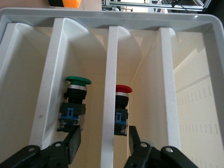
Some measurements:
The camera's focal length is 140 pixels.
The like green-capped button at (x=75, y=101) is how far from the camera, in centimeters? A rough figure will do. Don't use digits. Nineteen centimetres
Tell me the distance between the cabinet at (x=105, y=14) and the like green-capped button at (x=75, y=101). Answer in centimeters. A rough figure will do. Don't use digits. Twelve centimetres
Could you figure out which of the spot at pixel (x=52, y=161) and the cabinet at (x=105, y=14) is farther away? The cabinet at (x=105, y=14)
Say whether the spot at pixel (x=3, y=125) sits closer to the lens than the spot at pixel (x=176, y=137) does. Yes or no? No
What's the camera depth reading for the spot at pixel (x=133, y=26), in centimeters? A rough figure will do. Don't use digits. Eighteen centimetres
